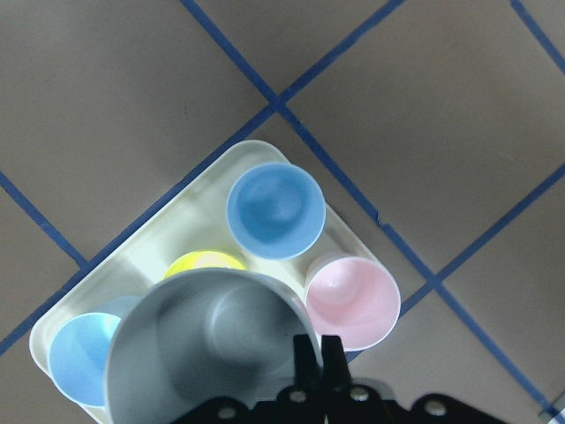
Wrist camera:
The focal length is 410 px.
Operator: how far behind the pale grey cup located at 204,354, depth-wise, is the spot at 246,30?
Robot: 15.9 cm
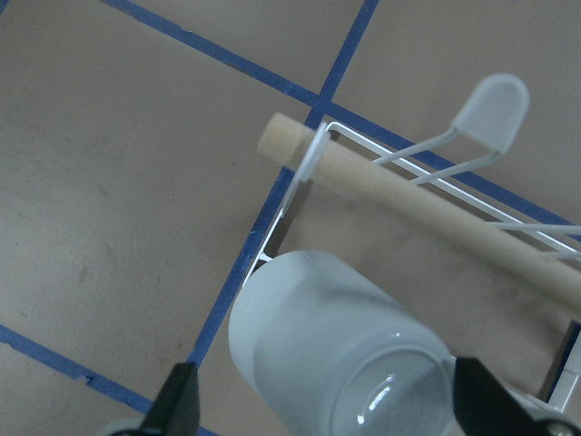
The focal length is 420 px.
Operator: how far behind the wooden bar located at 427,204, depth-wise, is the spot at 43,24?
Robot: 18.0 cm
